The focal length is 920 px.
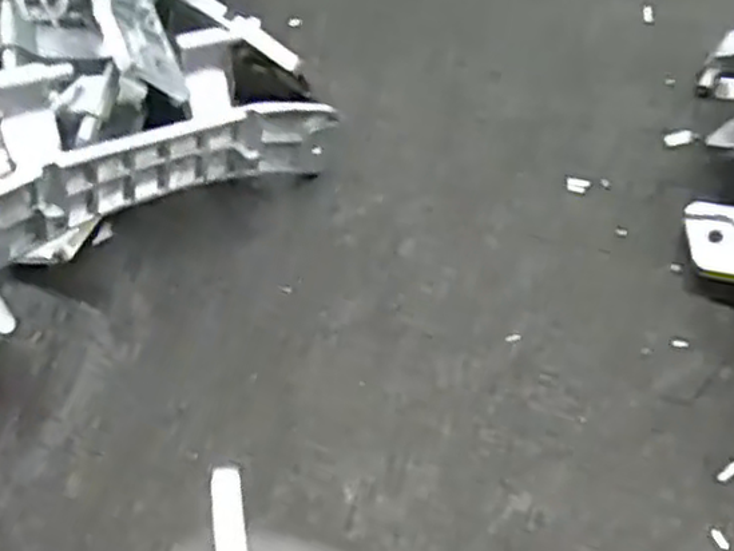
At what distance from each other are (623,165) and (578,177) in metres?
0.021

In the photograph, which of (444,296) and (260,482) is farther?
(444,296)

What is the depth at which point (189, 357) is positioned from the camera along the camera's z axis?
33.1cm

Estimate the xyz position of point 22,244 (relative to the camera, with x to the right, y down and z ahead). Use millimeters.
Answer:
(-115, -10, 302)

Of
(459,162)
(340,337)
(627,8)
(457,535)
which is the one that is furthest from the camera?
(627,8)

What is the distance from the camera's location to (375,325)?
1.116 ft

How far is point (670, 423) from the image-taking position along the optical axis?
0.323 metres

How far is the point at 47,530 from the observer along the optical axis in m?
0.294

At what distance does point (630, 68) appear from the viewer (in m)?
0.413

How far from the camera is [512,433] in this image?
1.044 ft

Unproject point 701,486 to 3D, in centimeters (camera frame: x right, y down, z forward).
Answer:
(11.2, 7.1, 31.1)

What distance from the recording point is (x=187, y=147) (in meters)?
0.327

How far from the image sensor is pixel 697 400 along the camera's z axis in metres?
0.328

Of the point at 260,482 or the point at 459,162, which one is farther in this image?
the point at 459,162

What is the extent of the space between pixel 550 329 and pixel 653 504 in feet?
0.232

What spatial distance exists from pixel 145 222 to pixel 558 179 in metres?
0.169

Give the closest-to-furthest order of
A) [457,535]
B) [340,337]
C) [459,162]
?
[457,535] → [340,337] → [459,162]

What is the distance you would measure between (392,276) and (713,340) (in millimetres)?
120

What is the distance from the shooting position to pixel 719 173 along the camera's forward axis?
0.382m

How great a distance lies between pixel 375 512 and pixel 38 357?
134mm

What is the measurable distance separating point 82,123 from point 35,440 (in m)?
0.111

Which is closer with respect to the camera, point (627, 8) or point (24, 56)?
point (24, 56)

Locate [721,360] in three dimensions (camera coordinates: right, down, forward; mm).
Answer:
(128, 31, 336)
